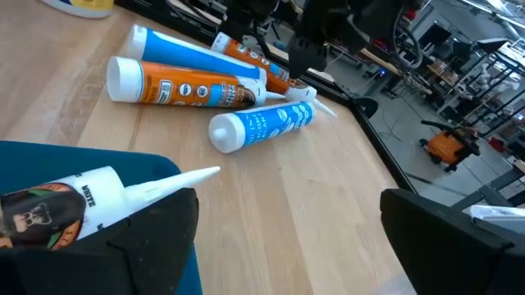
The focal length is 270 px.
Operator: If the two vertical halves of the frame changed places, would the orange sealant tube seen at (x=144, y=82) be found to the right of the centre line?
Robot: yes
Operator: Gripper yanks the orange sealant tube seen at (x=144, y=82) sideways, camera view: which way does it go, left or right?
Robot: right
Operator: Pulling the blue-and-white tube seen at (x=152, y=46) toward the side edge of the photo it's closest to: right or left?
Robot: left
